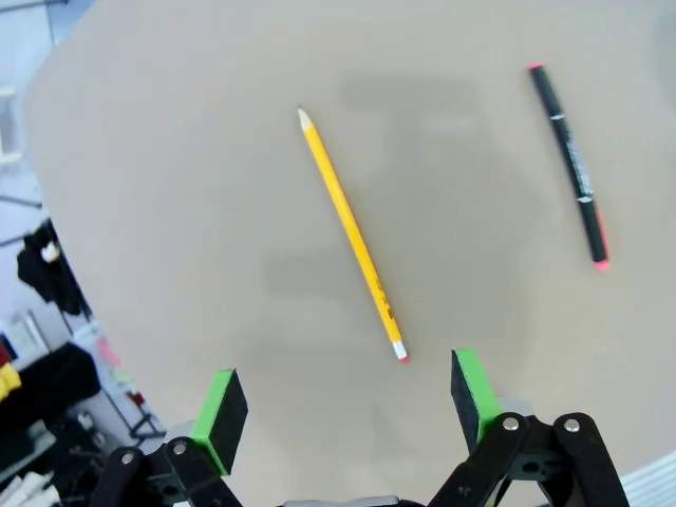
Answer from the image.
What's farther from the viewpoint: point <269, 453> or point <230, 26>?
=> point <269, 453>
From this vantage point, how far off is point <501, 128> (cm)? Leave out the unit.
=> 20.9
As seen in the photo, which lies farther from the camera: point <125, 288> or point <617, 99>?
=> point <125, 288>
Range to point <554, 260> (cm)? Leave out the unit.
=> 22.3
